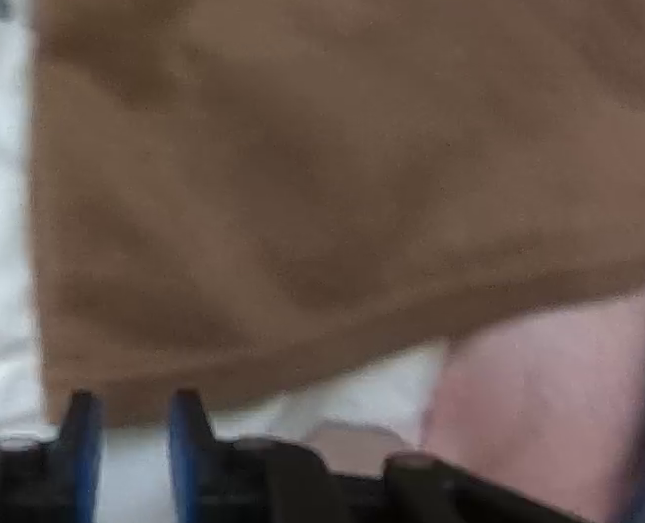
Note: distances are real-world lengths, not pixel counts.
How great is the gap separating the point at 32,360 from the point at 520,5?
0.733 ft

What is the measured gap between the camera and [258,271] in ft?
0.788

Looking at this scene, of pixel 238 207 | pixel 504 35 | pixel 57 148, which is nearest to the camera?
pixel 57 148

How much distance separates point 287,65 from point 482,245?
0.106 m

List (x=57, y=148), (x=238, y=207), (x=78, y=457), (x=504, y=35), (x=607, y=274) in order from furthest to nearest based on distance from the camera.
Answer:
(x=607, y=274), (x=504, y=35), (x=238, y=207), (x=57, y=148), (x=78, y=457)

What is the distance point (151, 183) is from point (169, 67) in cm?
3.6

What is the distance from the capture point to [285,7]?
0.736 feet

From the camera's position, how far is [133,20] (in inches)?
7.82

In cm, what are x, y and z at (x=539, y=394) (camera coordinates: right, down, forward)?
(9.5, 5.6, 29.9)

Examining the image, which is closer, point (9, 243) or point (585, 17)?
point (9, 243)

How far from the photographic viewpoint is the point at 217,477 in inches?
3.90

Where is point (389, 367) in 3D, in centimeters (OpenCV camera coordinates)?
(2.9, 4.3, 29.7)

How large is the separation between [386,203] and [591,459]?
5.77 inches

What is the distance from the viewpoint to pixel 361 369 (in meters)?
0.276

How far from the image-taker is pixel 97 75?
0.198 meters

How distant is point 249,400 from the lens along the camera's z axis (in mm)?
253

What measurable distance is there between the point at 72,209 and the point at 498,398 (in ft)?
0.639

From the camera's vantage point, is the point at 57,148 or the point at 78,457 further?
the point at 57,148

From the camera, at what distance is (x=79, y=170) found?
0.664 ft

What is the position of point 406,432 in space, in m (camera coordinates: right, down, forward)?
(0.039, 0.074, 0.312)

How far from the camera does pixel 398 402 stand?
30.5cm

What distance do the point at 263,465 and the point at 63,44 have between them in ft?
0.468
